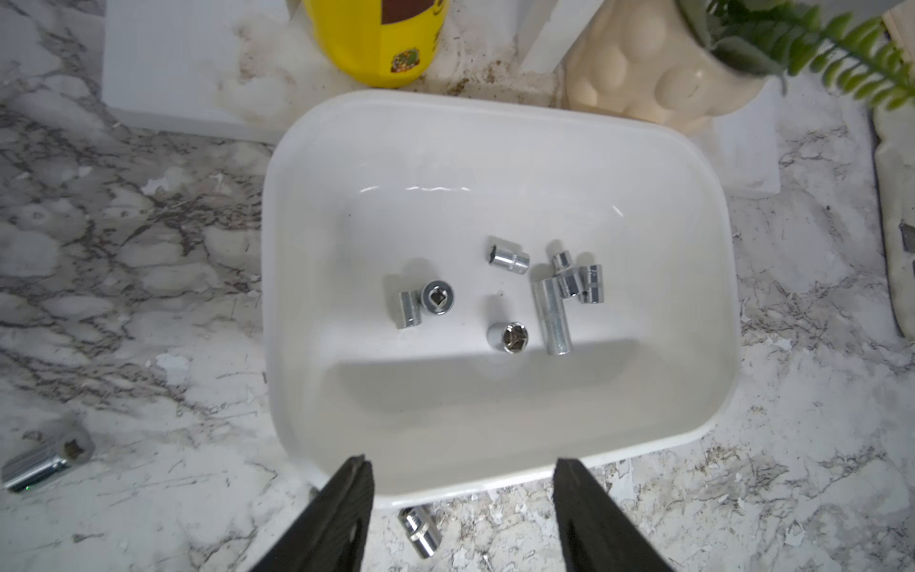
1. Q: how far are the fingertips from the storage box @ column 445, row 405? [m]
The gap from the gripper tips to the storage box @ column 445, row 405 is around 0.107 m.
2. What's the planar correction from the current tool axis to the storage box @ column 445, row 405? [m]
To center the storage box @ column 445, row 405 on the tool axis, the gripper moves 0.010 m left and 0.062 m down.
